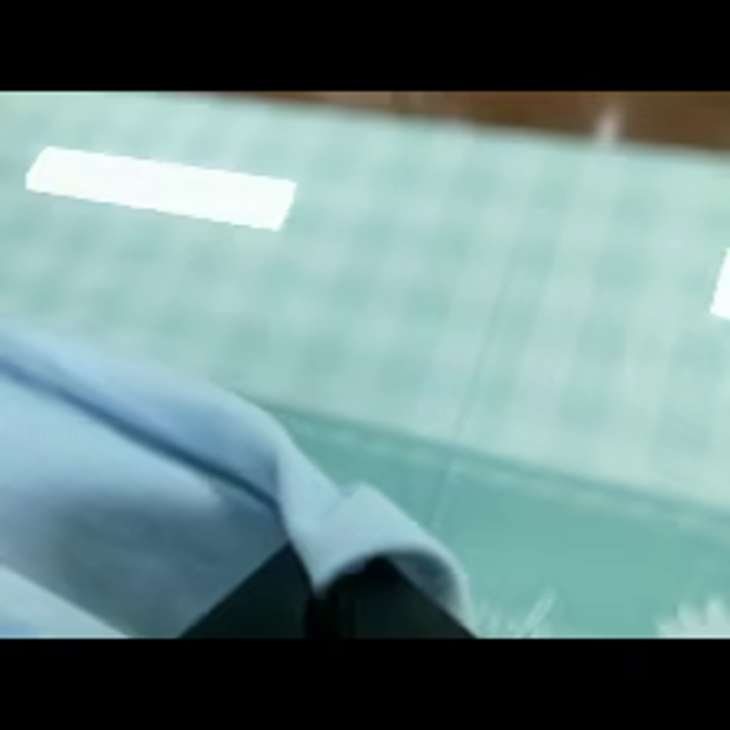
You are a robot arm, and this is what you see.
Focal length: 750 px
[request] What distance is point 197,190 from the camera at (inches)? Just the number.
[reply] 31.1
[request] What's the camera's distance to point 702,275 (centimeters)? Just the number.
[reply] 64.0
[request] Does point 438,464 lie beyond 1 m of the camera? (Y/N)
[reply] N
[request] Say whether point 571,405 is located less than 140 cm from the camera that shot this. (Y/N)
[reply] Y
